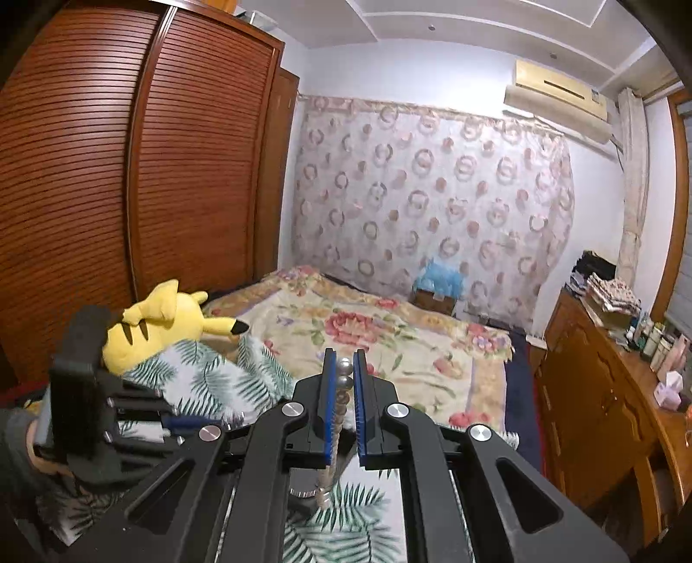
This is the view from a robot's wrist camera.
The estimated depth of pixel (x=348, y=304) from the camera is 140.6 centimeters.
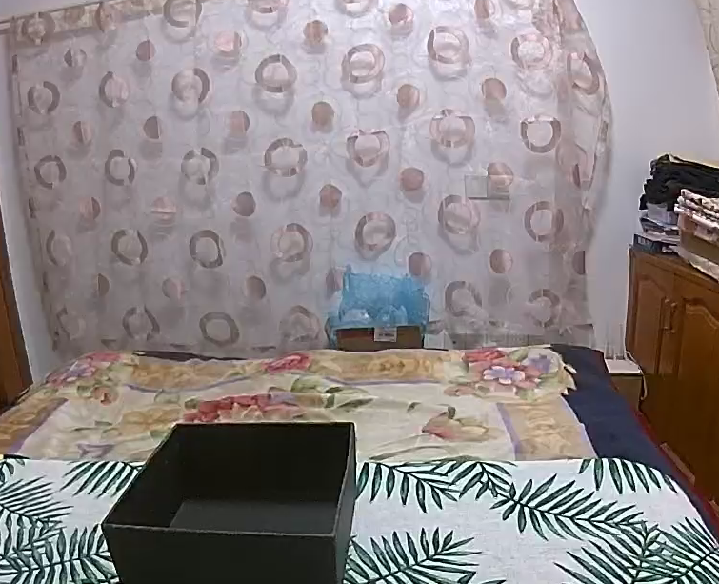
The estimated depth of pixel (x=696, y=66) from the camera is 193.2 centimeters.
